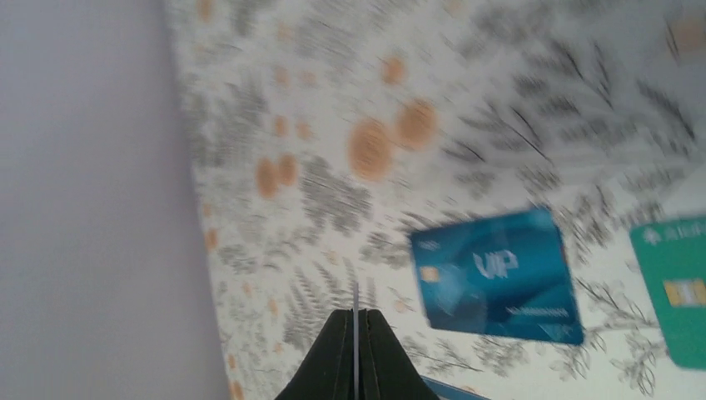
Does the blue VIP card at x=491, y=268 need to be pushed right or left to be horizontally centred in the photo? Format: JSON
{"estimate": "left"}
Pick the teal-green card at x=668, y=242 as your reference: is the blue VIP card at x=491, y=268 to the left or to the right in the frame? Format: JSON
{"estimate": "left"}
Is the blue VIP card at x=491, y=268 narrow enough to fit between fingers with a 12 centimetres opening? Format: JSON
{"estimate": true}
